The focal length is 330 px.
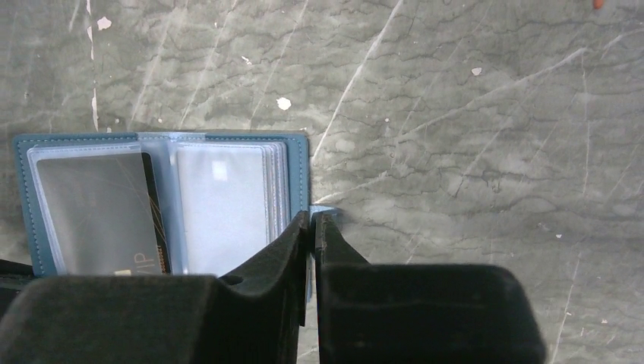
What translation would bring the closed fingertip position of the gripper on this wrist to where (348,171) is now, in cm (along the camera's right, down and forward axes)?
(1.7, -2.4, 3.1)

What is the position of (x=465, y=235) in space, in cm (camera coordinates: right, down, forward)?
(7.5, 3.0, 17.8)

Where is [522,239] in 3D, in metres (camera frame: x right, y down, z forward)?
(0.103, 0.031, 0.173)

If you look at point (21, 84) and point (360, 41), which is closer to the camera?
point (360, 41)

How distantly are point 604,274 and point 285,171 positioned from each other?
0.582 ft

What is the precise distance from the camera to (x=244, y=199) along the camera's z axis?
0.621 feet

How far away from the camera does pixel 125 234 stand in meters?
0.20

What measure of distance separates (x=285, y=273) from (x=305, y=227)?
0.06 meters

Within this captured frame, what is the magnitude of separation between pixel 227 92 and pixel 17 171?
16.0 centimetres

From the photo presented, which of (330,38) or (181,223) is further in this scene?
(181,223)

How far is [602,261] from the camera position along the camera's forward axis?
0.17 m

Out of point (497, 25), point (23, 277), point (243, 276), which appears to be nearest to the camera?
point (243, 276)

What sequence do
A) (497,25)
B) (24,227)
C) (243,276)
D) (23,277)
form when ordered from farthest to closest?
(24,227) → (23,277) → (497,25) → (243,276)

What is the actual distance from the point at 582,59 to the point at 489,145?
2.13 inches

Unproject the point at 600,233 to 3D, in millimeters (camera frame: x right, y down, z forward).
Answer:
(139, 27, 166)

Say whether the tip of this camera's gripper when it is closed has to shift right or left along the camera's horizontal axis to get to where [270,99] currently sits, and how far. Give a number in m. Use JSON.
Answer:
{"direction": "left", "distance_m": 0.025}

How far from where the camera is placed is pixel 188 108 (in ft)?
0.61

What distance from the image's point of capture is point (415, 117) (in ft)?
0.55

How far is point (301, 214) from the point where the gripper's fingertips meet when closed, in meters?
0.02

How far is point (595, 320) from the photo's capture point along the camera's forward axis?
17.7 centimetres

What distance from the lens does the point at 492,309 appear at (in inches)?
1.27

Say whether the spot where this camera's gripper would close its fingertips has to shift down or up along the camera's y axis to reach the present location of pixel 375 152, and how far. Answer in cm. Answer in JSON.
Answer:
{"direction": "up", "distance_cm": 3.3}

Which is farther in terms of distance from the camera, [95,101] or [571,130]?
[95,101]

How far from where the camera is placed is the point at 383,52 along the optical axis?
16.3 cm

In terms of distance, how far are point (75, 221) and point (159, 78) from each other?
0.10m

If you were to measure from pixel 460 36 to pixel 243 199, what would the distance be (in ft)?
0.46

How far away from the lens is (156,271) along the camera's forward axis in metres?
0.20
